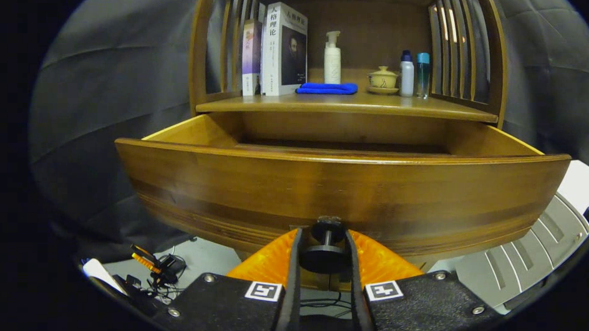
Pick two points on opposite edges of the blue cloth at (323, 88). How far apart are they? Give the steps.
True size ~ 14.4 cm
Opposite edges: (298, 88), (357, 89)
Size in pixels = sqrt((357 - 298)**2 + (89 - 88)**2) = 59 px
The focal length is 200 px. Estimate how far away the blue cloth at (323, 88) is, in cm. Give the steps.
Distance from the camera = focal length * true size / size in pixels = 200 * 14.4 / 59 = 48.8 cm
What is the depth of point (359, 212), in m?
0.146
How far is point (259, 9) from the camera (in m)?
0.473
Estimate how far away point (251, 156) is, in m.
0.140
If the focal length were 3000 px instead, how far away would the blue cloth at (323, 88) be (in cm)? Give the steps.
Distance from the camera = focal length * true size / size in pixels = 3000 * 14.4 / 59 = 732.2 cm
